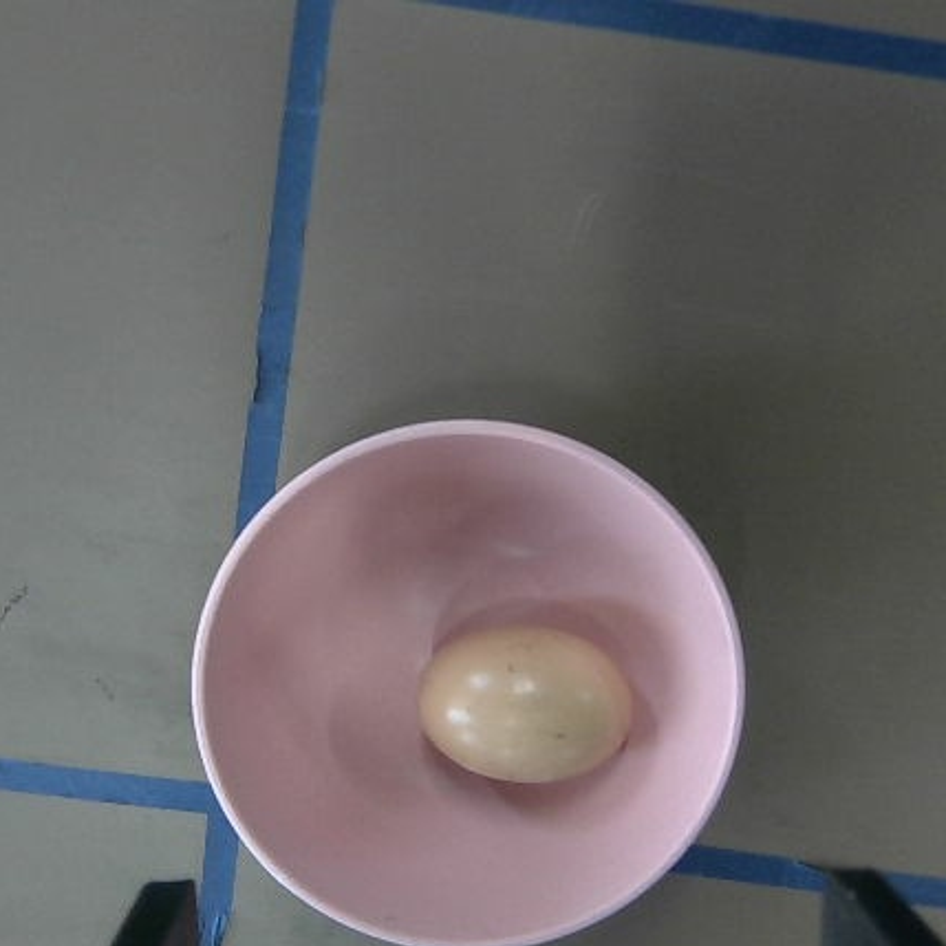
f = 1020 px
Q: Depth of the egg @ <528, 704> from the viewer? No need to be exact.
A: The camera sees the egg @ <528, 704> at a depth of 27 cm.
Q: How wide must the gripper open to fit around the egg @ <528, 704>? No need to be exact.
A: A grasp on the egg @ <528, 704> requires a jaw opening of about 6 cm.
